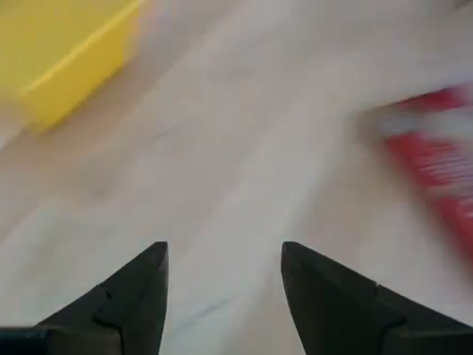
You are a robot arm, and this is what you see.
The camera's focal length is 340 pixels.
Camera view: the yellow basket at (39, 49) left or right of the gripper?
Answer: left
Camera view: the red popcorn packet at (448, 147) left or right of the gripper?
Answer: right
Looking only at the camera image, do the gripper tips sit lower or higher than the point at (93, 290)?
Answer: higher
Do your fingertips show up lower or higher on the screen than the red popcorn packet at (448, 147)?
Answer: lower
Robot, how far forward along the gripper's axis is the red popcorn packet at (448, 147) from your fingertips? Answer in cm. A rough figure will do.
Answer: ~15 cm
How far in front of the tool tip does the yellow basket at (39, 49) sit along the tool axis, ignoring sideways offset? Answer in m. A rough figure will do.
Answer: ~0.18 m
